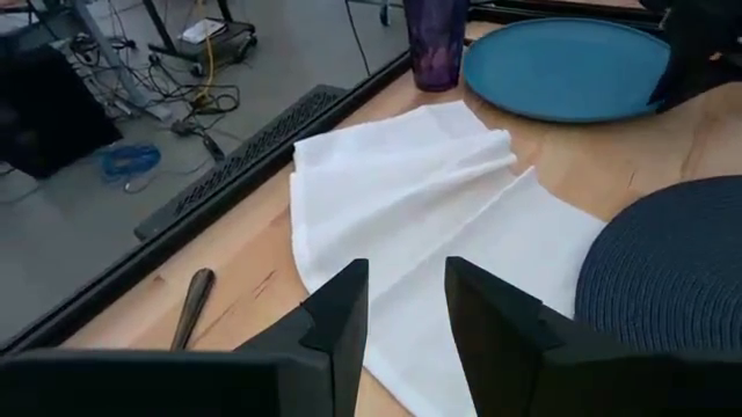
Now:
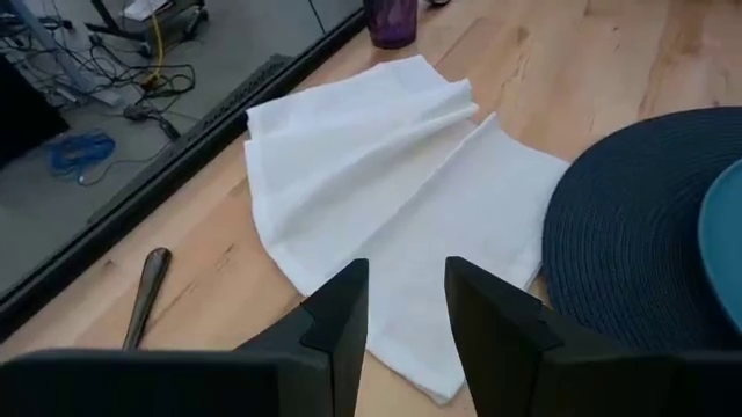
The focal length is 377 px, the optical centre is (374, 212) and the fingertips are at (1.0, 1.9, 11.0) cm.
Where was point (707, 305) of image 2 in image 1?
out of view
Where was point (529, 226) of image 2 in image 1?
[562, 283]
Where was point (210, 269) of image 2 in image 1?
[249, 294]
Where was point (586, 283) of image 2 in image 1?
[617, 334]
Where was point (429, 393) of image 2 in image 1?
out of view
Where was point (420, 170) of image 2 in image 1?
[456, 217]
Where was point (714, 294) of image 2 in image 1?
out of view
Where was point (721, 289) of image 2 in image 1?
out of view
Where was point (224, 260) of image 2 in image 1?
[262, 287]
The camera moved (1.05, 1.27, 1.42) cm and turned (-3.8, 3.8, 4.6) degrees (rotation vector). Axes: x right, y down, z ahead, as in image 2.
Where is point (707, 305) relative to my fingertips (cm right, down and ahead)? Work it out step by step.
In image 1: out of view, so can't triangulate
Depth: about 23.3 cm
Right of the camera: about 20.9 cm
Down from the camera: about 5.8 cm
From the fingertips = (right, down, depth) - fingertips = (20.9, 5.8, 23.3) - (1.0, 1.9, 11.0) = (19.9, 3.9, 12.3) cm
Would closing now pinch that exact spot? no
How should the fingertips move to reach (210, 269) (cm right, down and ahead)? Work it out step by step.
In image 1: (249, 294)
Lens distortion: small
Without the rotation = (249, 294) rotated by (3.8, -3.8, -4.6) degrees = (229, 281)
Disparity in x = 229 - 210 = 19 px
Pixels from centre = 229 - 374 = -145 px
Depth = (focal length * move right - pixels from centre * move ahead) / disparity = (377 * 1.05 - (-145) * 1.42) / 19 = (395.85 - (-205.9)) / 19 = 601.75 / 19 = 31.7 cm
Right of the camera = (x - centre x) * depth / focal length = (210 - 374) * 31.7 / 377 = -13.8 cm
Down from the camera = (y - centre y) * depth / focal length = (269 - 212) * 31.7 / 377 = 4.8 cm
From the fingertips = (right, down, depth) - fingertips = (-13.8, 4.8, 31.7) - (1.0, 1.9, 11.0) = (-14.8, 2.9, 20.7) cm
Would closing now pinch that exact spot? no
